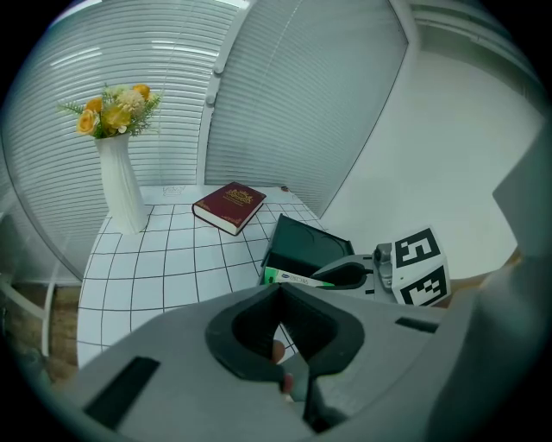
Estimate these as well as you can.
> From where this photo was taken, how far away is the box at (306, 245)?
32.3 centimetres
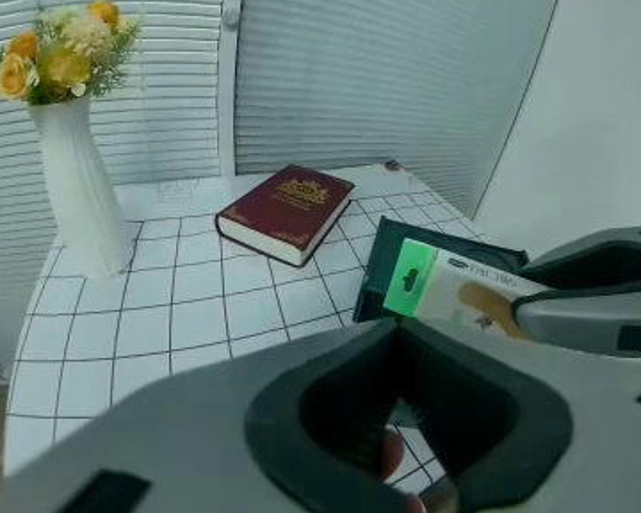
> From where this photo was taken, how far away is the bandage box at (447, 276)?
15.3 centimetres
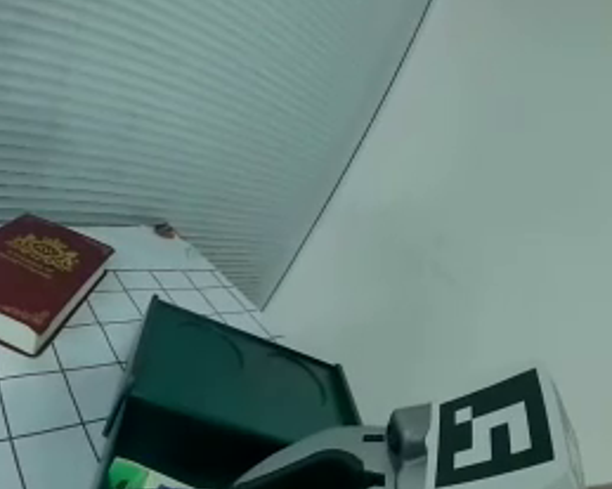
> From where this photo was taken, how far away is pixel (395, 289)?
113.4 centimetres
